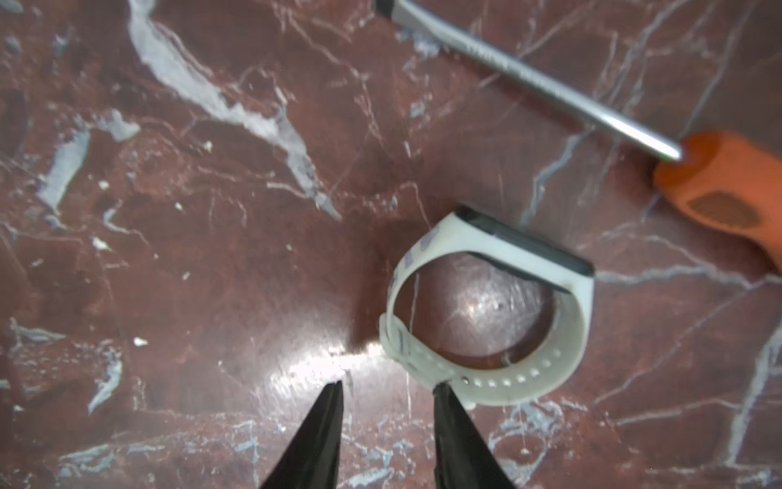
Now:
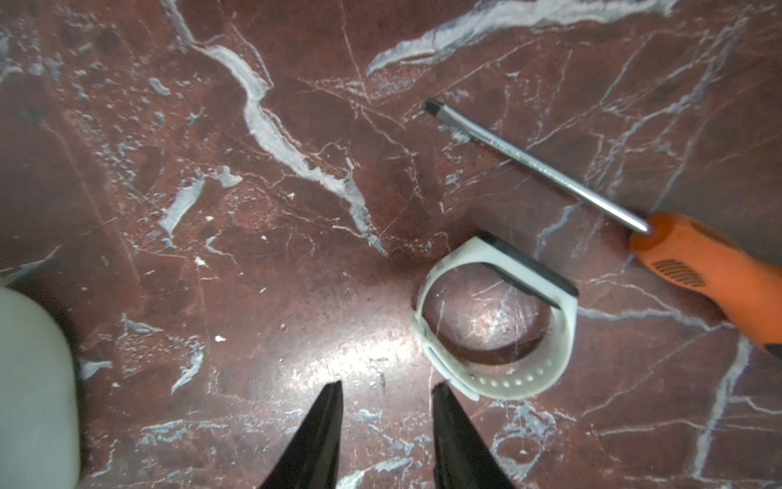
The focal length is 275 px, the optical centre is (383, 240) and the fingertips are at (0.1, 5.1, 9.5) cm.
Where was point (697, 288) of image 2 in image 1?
[747, 230]
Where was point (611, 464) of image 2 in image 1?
[630, 457]
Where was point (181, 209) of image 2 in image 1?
[65, 175]
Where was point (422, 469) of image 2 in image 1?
[405, 480]
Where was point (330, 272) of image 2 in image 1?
[270, 246]
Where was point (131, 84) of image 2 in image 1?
out of view
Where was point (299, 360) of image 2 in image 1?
[242, 360]
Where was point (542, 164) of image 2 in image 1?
[538, 73]
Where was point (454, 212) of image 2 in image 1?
[424, 155]
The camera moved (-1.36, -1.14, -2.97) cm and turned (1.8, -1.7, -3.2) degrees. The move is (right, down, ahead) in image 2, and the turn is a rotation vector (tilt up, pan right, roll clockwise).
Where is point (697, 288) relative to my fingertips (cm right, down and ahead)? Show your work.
In image 1: (747, 230)
Lens distortion: small
Without the rotation = (747, 230) rotated by (-1.8, 1.7, 3.2) degrees = (770, 260)
Parallax in x = 770 - 697 = 73 px
Pixels from centre = 770 - 383 = 387 px
Depth = (focal length * move right - pixels from centre * move ahead) / parallax = (275 * (-1.36) - 387 * (-2.97)) / 73 = (-374 - (-1149.39)) / 73 = 775.39 / 73 = 10.6 cm
Right of the camera ≈ 12.1 cm
Down from the camera ≈ 1.7 cm
From the fingertips = (right, down, depth) - fingertips = (12.1, 1.7, 10.6) - (0.1, 5.1, 9.5) = (12.0, -3.4, 1.1) cm
Between the fingers? no
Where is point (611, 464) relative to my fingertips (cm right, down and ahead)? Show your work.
In image 1: (630, 457)
Lens distortion: small
Without the rotation = (630, 457) rotated by (-1.8, 1.7, 3.2) degrees = (639, 492)
Parallax in x = 639 - 611 = 28 px
Pixels from centre = 639 - 383 = 256 px
Depth = (focal length * move right - pixels from centre * move ahead) / parallax = (275 * (-1.36) - 256 * (-2.97)) / 28 = (-374 - (-760.32)) / 28 = 386.32 / 28 = 13.8 cm
Right of the camera ≈ 11.5 cm
Down from the camera ≈ 10.5 cm
From the fingertips = (right, down, depth) - fingertips = (11.5, 10.5, 13.8) - (0.1, 5.1, 9.5) = (11.4, 5.4, 4.3) cm
Between the fingers? no
